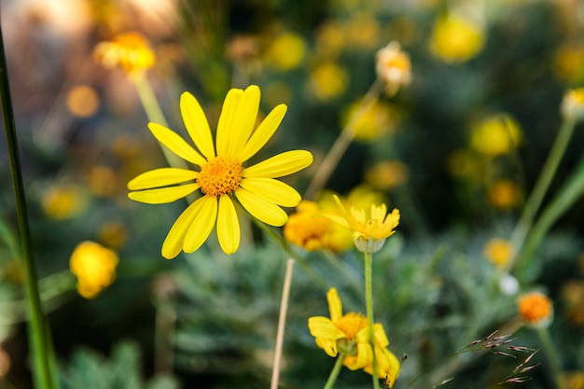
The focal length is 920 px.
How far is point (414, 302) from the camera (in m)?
0.32
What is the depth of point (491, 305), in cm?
32.8
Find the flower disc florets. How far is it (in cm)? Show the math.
Position in the image: (220, 176)
Edges: (199, 184), (242, 168)
Span in the image = √((242 - 199)² + (184 - 168)²) = 46 px
True span ≈ 1.2 cm
Depth = focal length · true span / span in the image = 920 · 1.2 / 46 = 24.0 cm
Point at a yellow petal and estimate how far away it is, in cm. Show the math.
Position in the image: (243, 120)
Edges: (232, 157), (255, 85)
Span in the image = √((255 - 232)² + (157 - 85)²) = 76 px
True span ≈ 1.9 cm
Depth = focal length · true span / span in the image = 920 · 1.9 / 76 = 23.0 cm
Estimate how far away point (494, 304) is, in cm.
32.8
